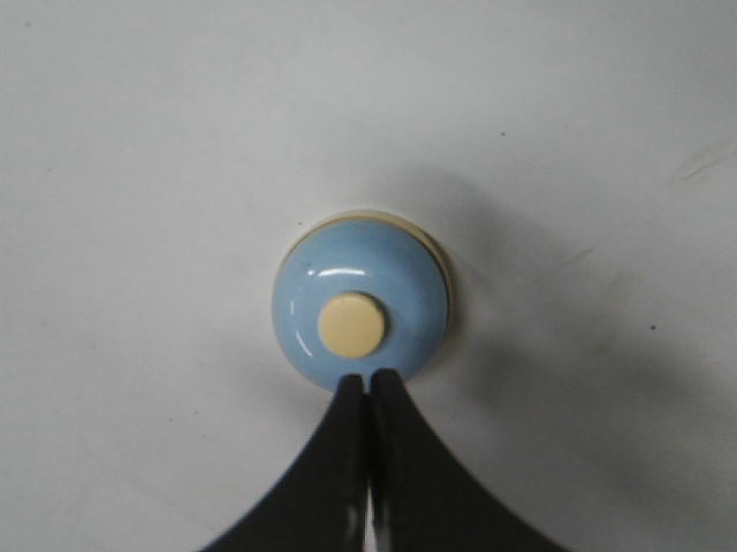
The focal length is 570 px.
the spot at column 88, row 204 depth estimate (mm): 213
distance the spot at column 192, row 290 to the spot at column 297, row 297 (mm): 59
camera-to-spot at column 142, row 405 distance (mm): 221
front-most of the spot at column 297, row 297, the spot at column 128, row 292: spot at column 297, row 297
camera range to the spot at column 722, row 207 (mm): 199
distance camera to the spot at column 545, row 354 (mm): 209
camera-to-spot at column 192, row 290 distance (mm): 215
